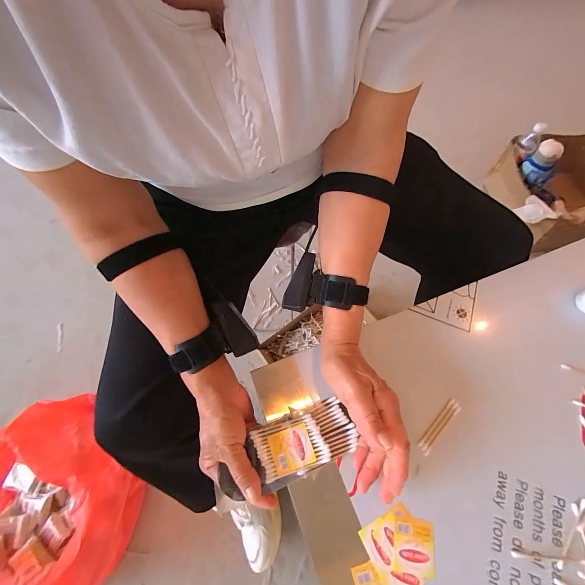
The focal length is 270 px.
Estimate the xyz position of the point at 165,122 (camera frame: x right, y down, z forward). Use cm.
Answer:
(-8.9, -11.9, 19.2)

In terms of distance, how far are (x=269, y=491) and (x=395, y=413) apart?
15.6 centimetres

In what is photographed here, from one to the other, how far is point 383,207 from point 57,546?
34.48 inches

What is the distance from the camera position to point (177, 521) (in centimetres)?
64.4

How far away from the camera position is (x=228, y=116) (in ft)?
0.664

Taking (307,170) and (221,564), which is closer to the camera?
(307,170)

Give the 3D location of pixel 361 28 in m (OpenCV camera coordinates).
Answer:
(0.044, -0.168, 0.175)

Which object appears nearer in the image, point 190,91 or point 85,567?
point 190,91

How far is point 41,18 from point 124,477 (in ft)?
2.512

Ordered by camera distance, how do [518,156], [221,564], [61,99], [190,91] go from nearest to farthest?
1. [61,99]
2. [190,91]
3. [221,564]
4. [518,156]

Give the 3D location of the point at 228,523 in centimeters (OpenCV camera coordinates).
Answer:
(-15.0, 54.2, 64.6)

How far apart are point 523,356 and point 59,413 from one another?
905 mm

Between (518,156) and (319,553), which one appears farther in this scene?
(518,156)

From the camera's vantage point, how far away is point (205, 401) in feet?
0.960

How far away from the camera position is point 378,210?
0.291 m

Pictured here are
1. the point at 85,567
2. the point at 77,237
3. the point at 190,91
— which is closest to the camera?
the point at 190,91

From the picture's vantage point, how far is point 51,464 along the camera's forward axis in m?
0.548

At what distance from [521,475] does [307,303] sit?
29.8 centimetres

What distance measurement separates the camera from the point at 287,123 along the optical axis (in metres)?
0.214

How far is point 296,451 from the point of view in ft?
0.976

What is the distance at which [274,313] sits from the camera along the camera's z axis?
0.849 meters

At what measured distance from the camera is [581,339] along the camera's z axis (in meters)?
0.365

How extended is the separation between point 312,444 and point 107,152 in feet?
1.062
